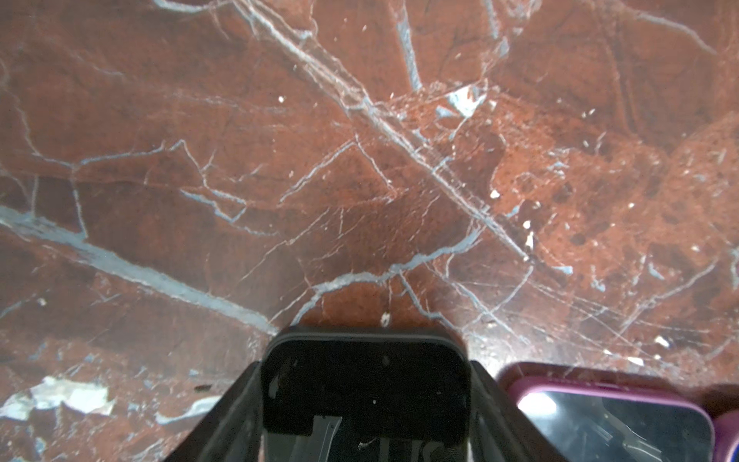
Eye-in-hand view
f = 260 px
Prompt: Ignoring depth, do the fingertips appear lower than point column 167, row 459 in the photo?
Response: no

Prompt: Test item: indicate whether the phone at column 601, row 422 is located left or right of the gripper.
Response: right

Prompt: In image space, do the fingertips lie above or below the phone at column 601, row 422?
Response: above

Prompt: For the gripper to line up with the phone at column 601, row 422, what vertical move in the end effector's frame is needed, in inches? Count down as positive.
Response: 0.4

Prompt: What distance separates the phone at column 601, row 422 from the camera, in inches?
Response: 3.6

